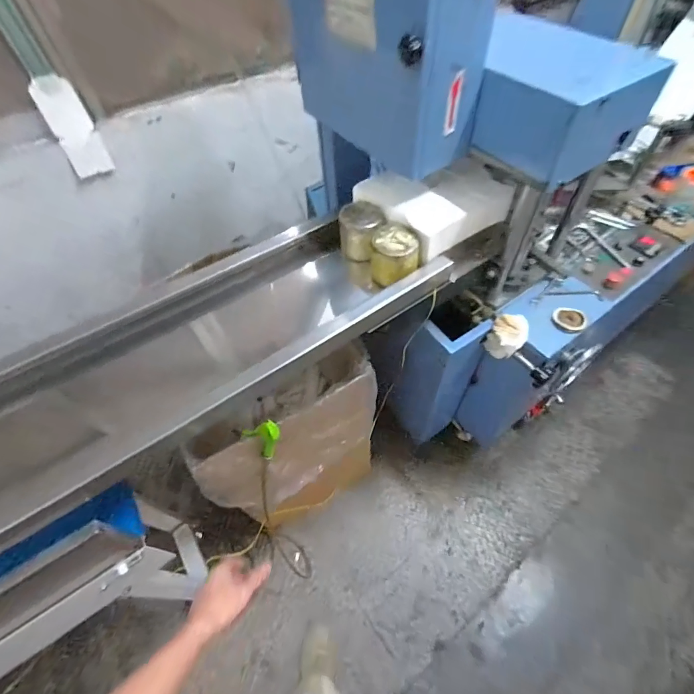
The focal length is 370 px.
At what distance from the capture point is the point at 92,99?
45.78 inches

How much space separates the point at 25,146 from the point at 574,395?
209.5cm

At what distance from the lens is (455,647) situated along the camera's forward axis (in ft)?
4.164

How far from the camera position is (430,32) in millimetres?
531

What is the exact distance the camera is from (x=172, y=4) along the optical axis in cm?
116.9

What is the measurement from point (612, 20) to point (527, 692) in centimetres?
235.3

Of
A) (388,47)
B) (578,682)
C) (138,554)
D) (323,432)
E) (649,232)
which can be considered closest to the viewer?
(388,47)

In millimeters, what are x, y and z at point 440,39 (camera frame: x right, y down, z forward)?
(144, -472, 547)

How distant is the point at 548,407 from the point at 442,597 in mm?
818

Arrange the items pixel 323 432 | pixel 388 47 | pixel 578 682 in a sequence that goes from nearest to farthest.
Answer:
1. pixel 388 47
2. pixel 323 432
3. pixel 578 682

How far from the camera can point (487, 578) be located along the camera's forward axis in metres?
1.327

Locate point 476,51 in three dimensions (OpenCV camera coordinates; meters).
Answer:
(0.216, -0.491, 0.591)

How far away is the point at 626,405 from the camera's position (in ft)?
5.360

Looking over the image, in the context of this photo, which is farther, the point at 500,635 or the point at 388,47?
the point at 500,635

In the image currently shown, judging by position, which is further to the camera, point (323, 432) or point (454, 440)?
point (454, 440)

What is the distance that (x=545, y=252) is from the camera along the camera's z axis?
3.346 feet

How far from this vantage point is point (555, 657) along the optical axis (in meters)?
1.241

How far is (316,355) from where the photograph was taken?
1.344 m

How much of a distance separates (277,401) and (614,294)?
3.537 ft

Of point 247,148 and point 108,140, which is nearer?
point 108,140

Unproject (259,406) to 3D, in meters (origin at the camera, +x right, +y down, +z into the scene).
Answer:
(-0.305, 0.205, 1.330)

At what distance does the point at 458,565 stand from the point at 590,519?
0.520m

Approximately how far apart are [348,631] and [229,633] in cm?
39.6
